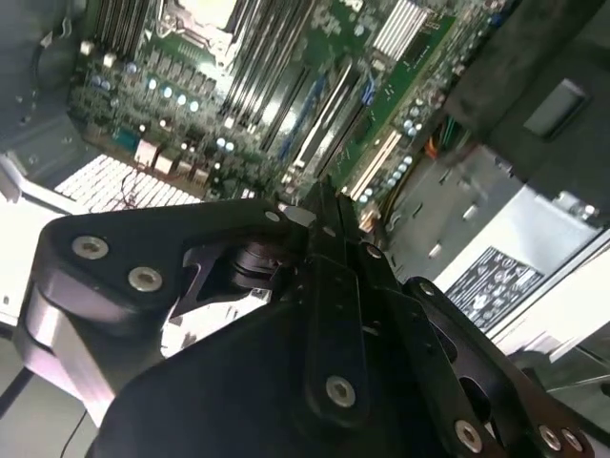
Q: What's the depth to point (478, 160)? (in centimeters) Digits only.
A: 28.4
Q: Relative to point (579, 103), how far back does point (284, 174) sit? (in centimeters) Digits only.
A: 17.8
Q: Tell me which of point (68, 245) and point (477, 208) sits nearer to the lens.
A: point (68, 245)
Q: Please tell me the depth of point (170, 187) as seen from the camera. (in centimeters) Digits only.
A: 36.2
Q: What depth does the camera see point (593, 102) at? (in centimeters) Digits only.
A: 20.6
